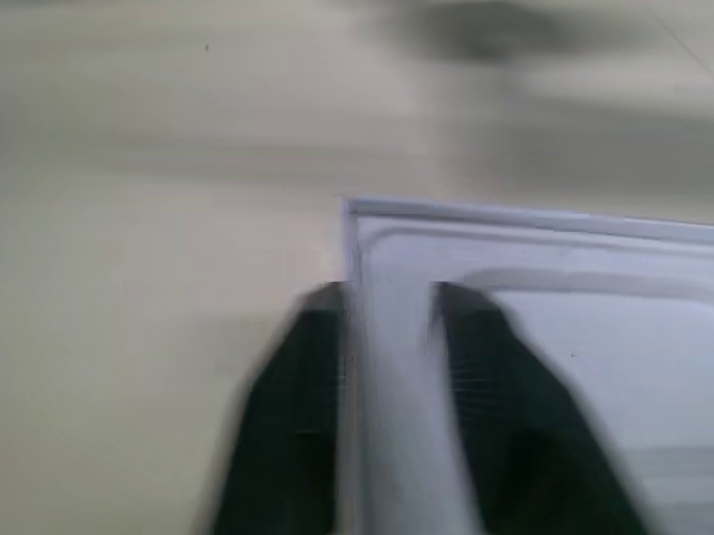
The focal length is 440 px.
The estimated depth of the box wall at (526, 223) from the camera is 13.3 centimeters.
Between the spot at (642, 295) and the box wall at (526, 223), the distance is 3.9 centimeters.
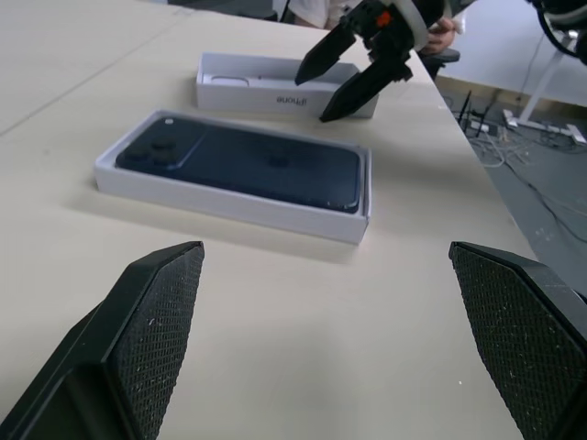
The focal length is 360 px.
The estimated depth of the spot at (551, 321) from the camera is 6.3 centimeters.
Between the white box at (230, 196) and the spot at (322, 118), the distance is 15.8 centimeters.
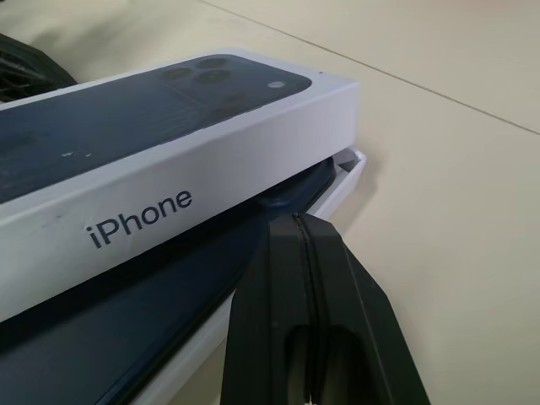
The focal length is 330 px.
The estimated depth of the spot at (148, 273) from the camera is 10.0 centimeters.
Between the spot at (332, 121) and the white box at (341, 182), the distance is 2.7 centimeters.
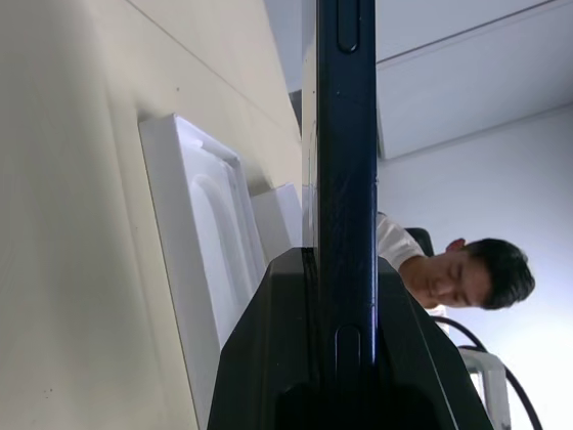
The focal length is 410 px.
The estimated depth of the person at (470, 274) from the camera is 94.5 centimeters.
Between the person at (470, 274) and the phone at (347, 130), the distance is 99.1 centimeters.
